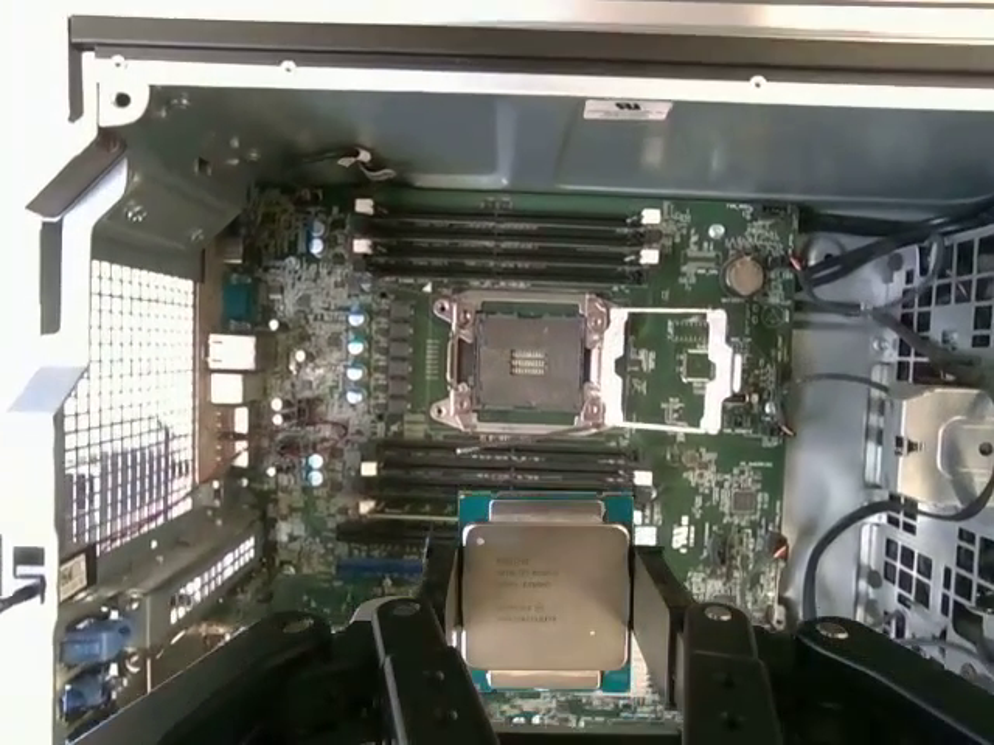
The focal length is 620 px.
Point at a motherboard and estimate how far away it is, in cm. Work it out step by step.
Position in the image: (474, 340)
Endpoints: (260, 404), (778, 404)
Apparent span = 778 − 260 = 518 px
Real span ≈ 28.2 cm
Distance from the camera = focal length × real span ÷ apparent span = 620 × 28.2 ÷ 518 = 33.8 cm
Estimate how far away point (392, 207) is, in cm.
32.3
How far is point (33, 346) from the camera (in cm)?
19.6
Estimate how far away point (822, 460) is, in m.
0.35
